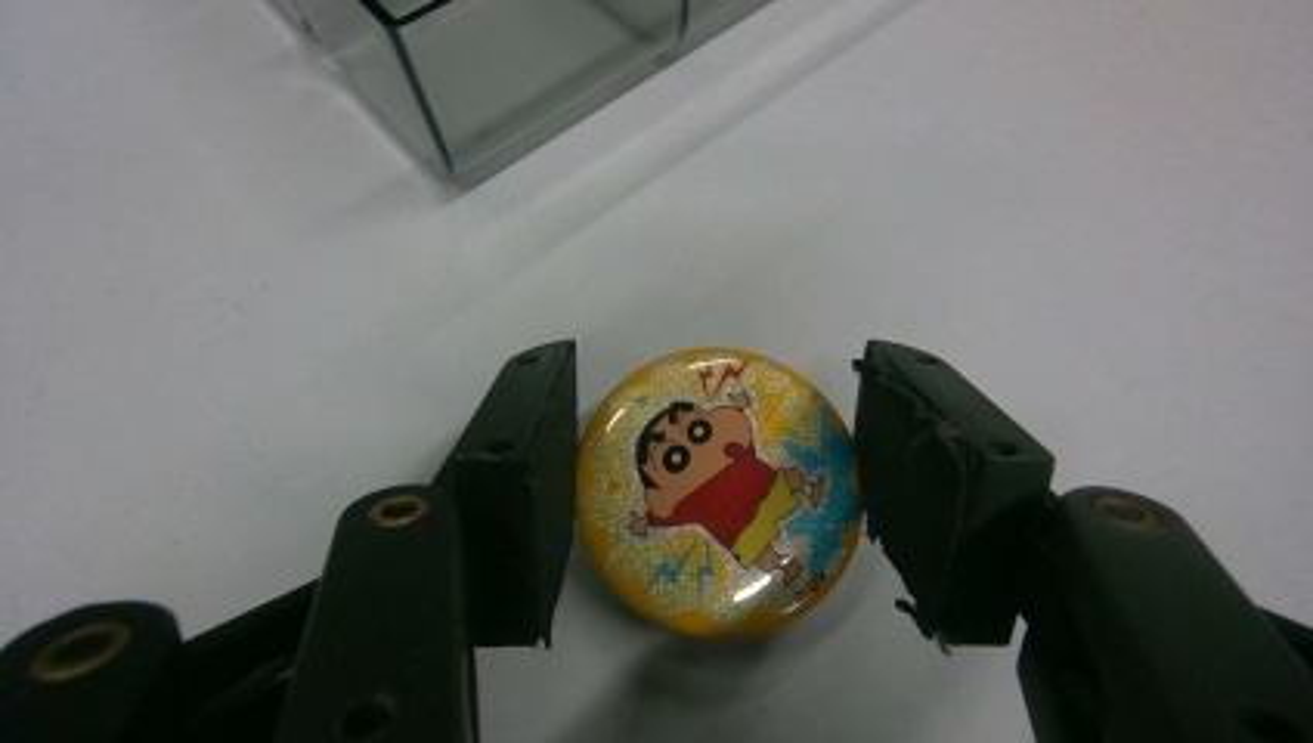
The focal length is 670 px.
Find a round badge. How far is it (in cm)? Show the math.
Location: (716, 503)
Edge pixels: (718, 351), (718, 636)
Apparent size = 636 - 351 = 285 px
True size ~ 3.8 cm
Depth = focal length * true size / apparent size = 670 * 3.8 / 285 = 8.9 cm
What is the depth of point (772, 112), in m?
0.156
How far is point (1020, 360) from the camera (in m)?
0.131
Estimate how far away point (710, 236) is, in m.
0.143
